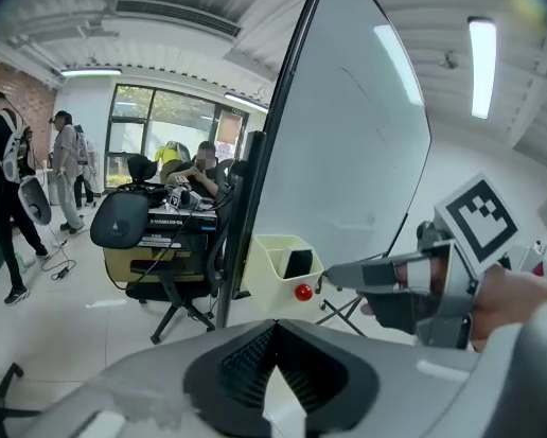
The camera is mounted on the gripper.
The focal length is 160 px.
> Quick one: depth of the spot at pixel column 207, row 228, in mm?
Roughly 752mm.
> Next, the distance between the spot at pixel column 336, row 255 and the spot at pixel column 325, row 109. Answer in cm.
Roughly 41.9cm.
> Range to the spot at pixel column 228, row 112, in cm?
Roughly 343.6cm.
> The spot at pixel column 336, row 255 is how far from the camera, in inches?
Roughly 20.0in.
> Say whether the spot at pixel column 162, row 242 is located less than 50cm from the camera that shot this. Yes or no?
No.
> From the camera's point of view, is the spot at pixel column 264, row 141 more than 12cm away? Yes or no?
Yes.
